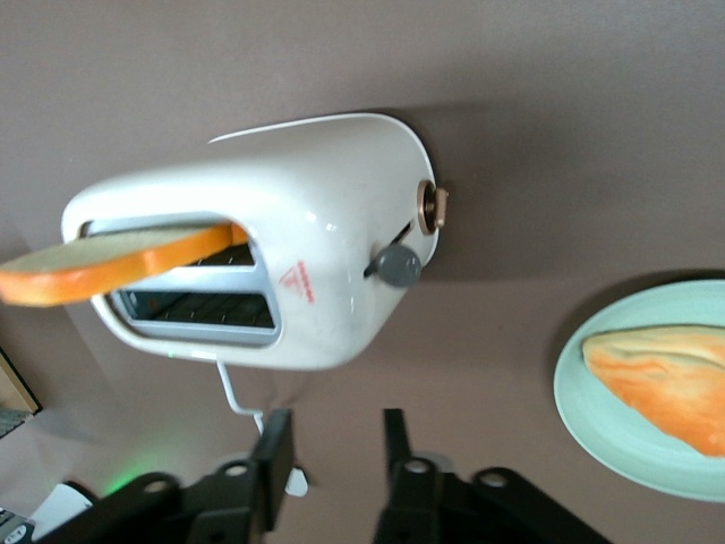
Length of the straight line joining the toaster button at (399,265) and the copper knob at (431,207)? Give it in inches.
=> 3.8 inches.
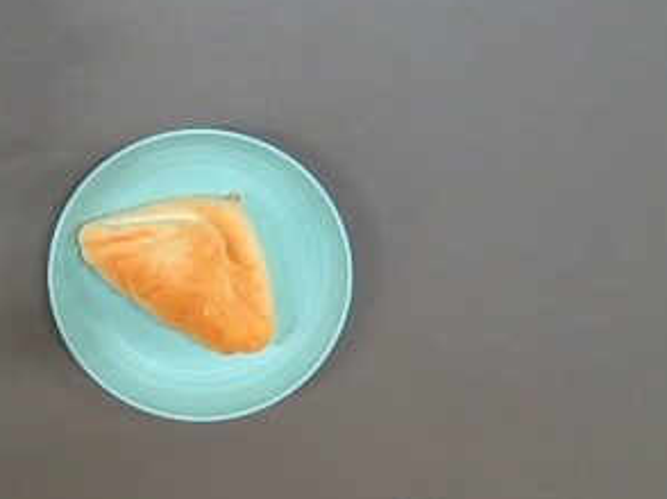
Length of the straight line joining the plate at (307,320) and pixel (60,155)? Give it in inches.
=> 7.8 inches.
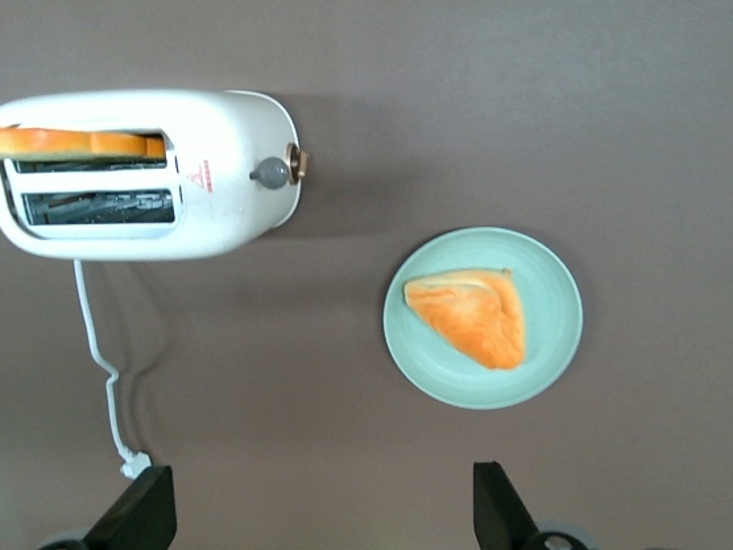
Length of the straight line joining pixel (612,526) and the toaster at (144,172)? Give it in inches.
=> 24.7 inches.
